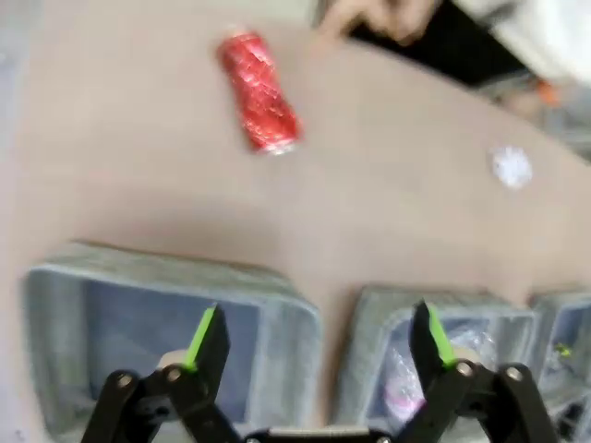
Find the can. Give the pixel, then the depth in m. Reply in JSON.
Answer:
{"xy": [258, 91], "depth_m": 0.307}

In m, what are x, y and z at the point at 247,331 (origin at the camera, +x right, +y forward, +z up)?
(-0.057, 0.362, -0.118)

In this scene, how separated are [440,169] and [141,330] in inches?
16.62

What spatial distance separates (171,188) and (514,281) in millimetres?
534

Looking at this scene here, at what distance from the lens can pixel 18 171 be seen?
0.281 m

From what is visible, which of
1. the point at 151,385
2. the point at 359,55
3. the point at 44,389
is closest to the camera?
the point at 151,385

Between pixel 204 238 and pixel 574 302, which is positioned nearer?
pixel 204 238

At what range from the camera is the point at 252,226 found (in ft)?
1.187

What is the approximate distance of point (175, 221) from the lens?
0.339 meters

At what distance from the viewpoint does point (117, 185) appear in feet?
1.046

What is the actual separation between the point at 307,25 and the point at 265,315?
0.346 m

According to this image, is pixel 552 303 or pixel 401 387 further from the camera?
pixel 552 303

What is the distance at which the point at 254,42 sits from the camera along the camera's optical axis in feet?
0.971

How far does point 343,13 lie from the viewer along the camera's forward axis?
32.4 cm

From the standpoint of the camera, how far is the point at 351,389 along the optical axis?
356 millimetres

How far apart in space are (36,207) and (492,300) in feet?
1.974

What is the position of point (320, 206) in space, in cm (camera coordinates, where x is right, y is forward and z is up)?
(2.5, 38.0, 2.4)

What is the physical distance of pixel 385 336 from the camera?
0.318m
